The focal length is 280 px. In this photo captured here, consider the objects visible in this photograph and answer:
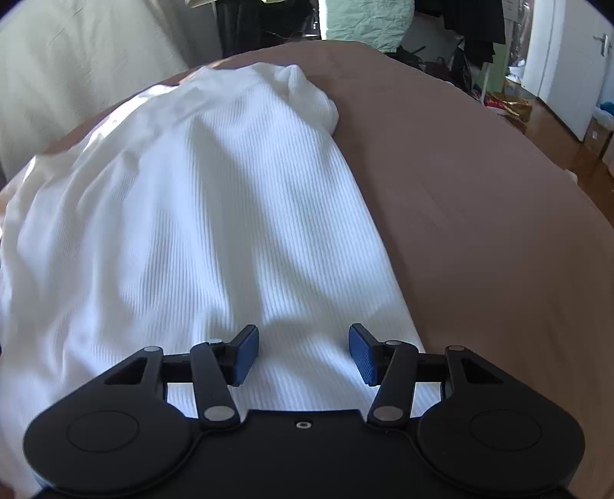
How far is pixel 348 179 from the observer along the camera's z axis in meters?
0.197

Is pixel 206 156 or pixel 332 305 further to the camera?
pixel 206 156

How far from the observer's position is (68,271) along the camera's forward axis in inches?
8.00

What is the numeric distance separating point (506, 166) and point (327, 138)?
198mm

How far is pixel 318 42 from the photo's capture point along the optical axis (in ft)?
1.915

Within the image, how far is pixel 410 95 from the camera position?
13.21 inches

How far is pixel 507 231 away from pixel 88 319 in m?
0.332

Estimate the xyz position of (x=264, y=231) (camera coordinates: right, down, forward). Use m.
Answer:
(-0.027, -0.024, 0.196)

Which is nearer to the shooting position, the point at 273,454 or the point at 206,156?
the point at 273,454

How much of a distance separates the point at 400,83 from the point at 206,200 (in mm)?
367

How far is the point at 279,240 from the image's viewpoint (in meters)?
0.191

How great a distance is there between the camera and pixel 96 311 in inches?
6.49

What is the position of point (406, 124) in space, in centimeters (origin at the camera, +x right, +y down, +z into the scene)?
(11.8, -16.2, 28.5)

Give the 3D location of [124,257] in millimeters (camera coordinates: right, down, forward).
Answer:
(-145, -7, 200)

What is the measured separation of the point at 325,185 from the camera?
20.1 cm

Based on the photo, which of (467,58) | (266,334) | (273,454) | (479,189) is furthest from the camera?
(467,58)

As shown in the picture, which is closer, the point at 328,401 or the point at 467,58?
the point at 328,401

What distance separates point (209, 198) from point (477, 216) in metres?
0.214

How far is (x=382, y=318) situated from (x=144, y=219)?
204mm

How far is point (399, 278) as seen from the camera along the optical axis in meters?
0.178

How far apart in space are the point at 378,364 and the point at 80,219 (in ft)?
1.025

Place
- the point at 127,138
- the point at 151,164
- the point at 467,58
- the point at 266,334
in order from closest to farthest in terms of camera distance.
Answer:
the point at 266,334 < the point at 151,164 < the point at 127,138 < the point at 467,58

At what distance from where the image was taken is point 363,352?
110 millimetres
